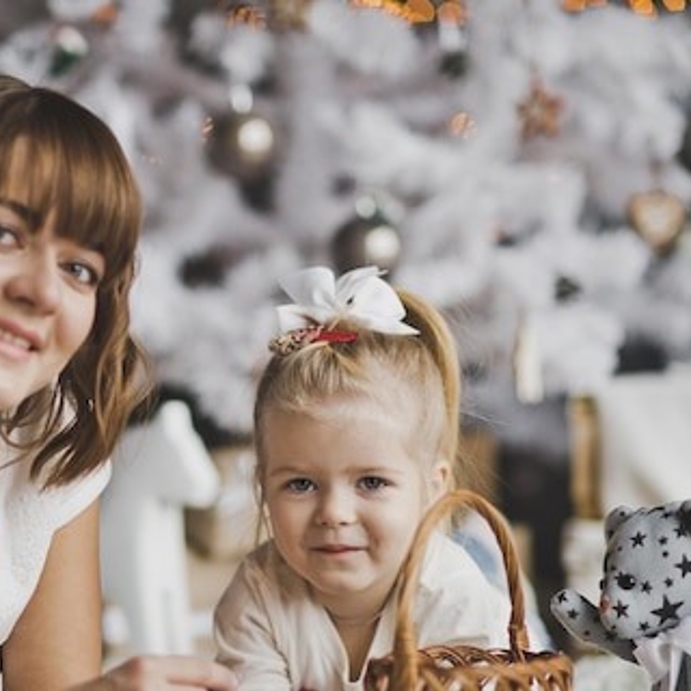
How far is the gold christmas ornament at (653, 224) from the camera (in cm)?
286.1
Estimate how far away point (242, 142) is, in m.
2.646
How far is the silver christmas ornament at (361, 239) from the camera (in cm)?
258.6
